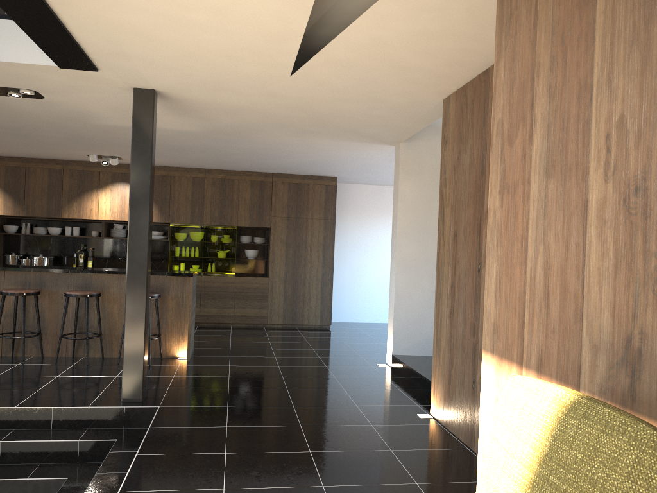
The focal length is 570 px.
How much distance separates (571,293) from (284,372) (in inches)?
200

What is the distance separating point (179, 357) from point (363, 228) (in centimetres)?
521

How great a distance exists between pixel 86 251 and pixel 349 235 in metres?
4.85

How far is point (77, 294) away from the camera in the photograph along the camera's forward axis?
6272 millimetres

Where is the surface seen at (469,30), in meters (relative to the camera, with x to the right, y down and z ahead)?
(0.83, -1.32, 3.35)

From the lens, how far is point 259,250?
35.1 feet

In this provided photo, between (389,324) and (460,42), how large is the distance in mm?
4091

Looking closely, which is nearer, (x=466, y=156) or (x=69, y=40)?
(x=69, y=40)

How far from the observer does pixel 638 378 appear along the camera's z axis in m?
1.26

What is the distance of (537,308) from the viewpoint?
1.69 meters

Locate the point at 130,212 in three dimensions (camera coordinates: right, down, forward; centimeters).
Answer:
(-169, -35, 486)

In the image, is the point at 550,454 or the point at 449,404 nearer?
the point at 550,454

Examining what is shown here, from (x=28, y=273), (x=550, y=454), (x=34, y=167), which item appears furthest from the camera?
(x=34, y=167)

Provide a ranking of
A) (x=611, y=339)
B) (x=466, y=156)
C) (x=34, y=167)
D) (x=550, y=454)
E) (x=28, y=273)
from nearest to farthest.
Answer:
(x=550, y=454)
(x=611, y=339)
(x=466, y=156)
(x=28, y=273)
(x=34, y=167)

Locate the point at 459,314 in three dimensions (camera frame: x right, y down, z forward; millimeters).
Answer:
(997, 455, 4324)

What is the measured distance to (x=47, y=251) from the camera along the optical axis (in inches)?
397

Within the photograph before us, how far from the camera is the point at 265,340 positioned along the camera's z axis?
8470 millimetres

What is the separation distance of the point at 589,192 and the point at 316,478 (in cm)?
257

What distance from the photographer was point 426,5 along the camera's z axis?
3.04 meters

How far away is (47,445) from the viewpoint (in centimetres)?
438

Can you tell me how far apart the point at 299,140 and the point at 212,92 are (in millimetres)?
2073

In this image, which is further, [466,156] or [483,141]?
[466,156]

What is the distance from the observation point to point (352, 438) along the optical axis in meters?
4.18
